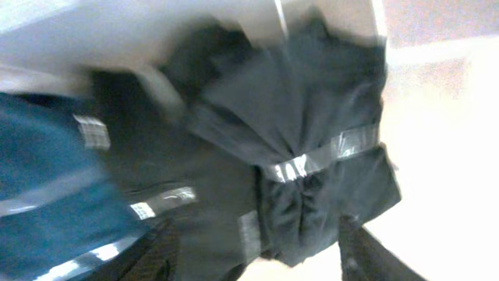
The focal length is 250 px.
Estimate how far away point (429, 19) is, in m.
0.197
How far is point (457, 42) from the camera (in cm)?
19.9
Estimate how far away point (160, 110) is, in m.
0.172
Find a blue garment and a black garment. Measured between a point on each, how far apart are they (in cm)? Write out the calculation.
Blue garment: at (76, 218), depth ≈ 18.1 cm
Black garment: at (160, 160), depth ≈ 16.9 cm
Offset in the image plane ≈ 7.8 cm
Depth offset = 18.1 - 16.9 = 1.2 cm
Total distance = √(offset in the image plane² + depth offset²) = √(7.8² + 1.2²) = 7.9 cm
